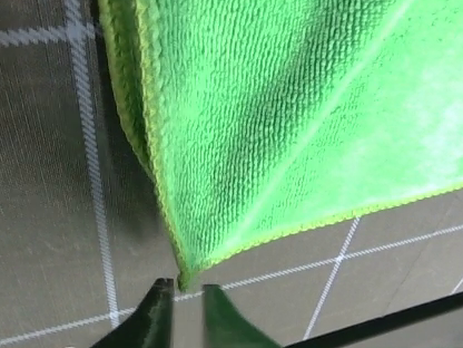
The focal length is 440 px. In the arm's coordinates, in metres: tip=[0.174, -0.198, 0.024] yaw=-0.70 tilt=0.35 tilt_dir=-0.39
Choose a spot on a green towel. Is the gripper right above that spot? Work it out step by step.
Green towel: pixel (293, 100)
Where the gripper would land: (171, 256)
Error right in the picture ≈ 0.034 m
Error up in the picture ≈ 0.060 m
Picture right, in the arm's axes = (cos(yaw), sin(yaw)) = (cos(-0.70), sin(-0.70)) = (0.765, -0.644)
Picture up, in the arm's axes = (-sin(yaw), cos(yaw)) = (0.644, 0.765)
Move = error right × picture right + error up × picture up = 0.034 × (0.765, -0.644) + 0.060 × (0.644, 0.765) = (0.065, 0.024) m
New position = tip + move = (0.174, -0.198) + (0.065, 0.024) = (0.239, -0.174) m
Length of the move = √(0.065² + 0.024²) = 0.069 m
Lined up (within 0.02 m)? 0.069 ≥ 0.02, so no
